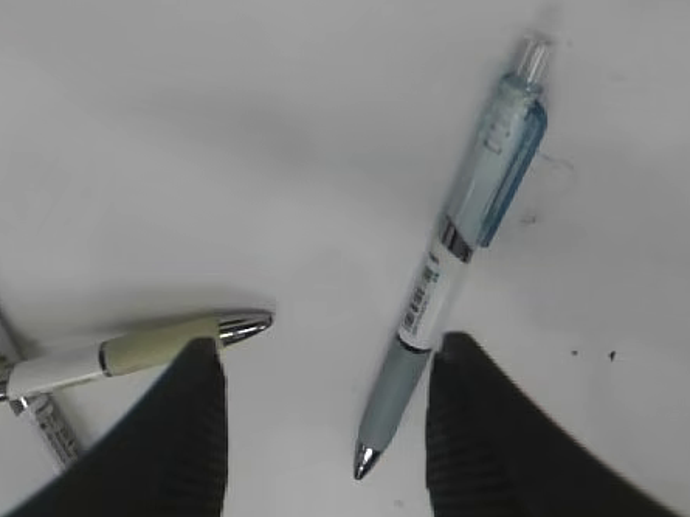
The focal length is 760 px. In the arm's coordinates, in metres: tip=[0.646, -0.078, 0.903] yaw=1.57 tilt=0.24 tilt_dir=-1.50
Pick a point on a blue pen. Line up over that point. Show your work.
Blue pen: pixel (514, 118)
Going straight down, the gripper lands at: (405, 129)
Error right in the image ≈ 0.030 m
Error up in the image ≈ 0.008 m
Image right, in the arm's axes = (cos(yaw), sin(yaw)) = (cos(1.57), sin(1.57)) = (0.001, 1.000)
Image up, in the arm's axes = (-sin(yaw), cos(yaw)) = (-1.000, 0.001)
Move = error right * image right + error up * image up = 0.030 * (0.001, 1.000) + 0.008 * (-1.000, 0.001) = (-0.008, 0.030) m
New position = tip + move = (0.646, -0.078) + (-0.008, 0.030) = (0.638, -0.048) m
Distance to move = sqrt((-0.008)^2 + 0.030^2) = 0.031 m
Lined up to begin with (within 0.02 m)? 0.031 >= 0.02, so no
